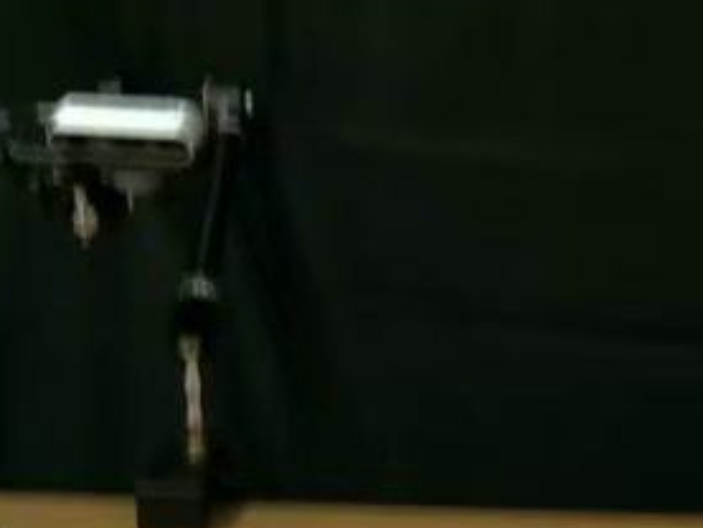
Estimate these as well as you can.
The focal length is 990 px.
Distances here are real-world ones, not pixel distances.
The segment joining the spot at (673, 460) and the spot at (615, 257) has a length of 164 mm.
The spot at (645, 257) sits 707 mm from the camera.
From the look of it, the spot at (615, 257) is 713 mm from the camera.
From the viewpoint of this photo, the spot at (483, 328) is 748 mm away.
